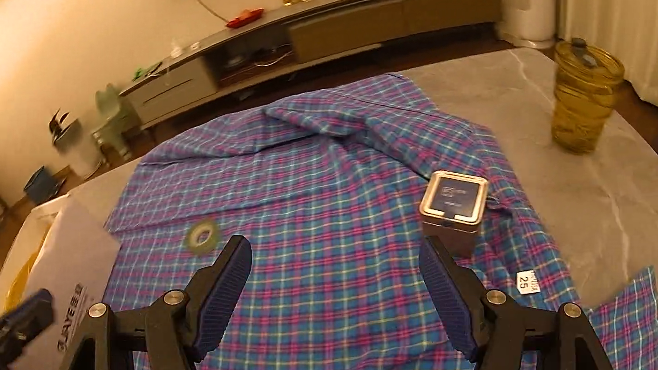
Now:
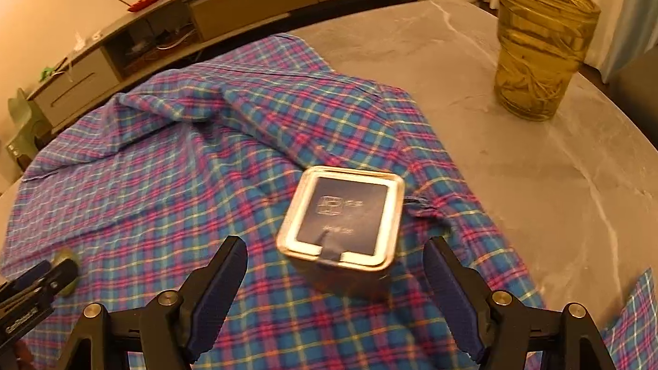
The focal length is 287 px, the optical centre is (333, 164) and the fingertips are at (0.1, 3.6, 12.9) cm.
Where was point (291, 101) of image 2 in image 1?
[412, 130]
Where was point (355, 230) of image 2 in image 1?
[462, 205]
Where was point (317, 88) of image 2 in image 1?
[429, 122]
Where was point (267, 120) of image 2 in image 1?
[398, 141]
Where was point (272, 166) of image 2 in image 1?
[399, 173]
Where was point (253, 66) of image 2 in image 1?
[374, 98]
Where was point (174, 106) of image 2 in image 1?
[320, 123]
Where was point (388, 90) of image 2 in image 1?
[477, 128]
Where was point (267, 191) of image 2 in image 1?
[397, 188]
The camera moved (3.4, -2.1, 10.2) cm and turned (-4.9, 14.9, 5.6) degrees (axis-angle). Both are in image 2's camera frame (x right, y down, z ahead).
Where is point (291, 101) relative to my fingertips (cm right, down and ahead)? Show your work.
Match in image 1: (412, 130)
Lens distortion: too large to triangulate
Estimated depth ≈ 22.2 cm
Right of the camera = (x − centre x) × depth / focal length = (291 − 333) × 22.2 / 287 = -3.2 cm
Down from the camera = (y − centre y) × depth / focal length = (101 − 164) × 22.2 / 287 = -4.9 cm
Offset = (right, down, depth) − fingertips = (-3.2, -4.9, 22.2) − (0.1, 3.6, 12.9) = (-3.3, -8.5, 9.3) cm
Between the fingers? no
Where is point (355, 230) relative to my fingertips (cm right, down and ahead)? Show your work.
Match in image 1: (462, 205)
Lens distortion: small
With the camera's turn undone = (462, 205) rotated by (4.9, -14.9, -5.6) degrees = (381, 170)
Parallax in y = 170 − 230 = -60 px
Pixels from centre = 170 − 164 = 6 px
Depth = (focal length × move down − pixels from centre × move ahead) / parallax = (287 × (-2.1) − 6 × 10.2) / (-60) = (-602.7 − 61.2) / (-60) = -663.9 / (-60) = 11.1 cm
Right of the camera = (x − centre x) × depth / focal length = (355 − 333) × 11.1 / 287 = 0.9 cm
Down from the camera = (y − centre y) × depth / focal length = (230 − 164) × 11.1 / 287 = 2.6 cm
Offset = (right, down, depth) − fingertips = (0.9, 2.6, 11.1) − (0.1, 3.6, 12.9) = (0.8, -1.0, -1.8) cm
Between the fingers? maybe
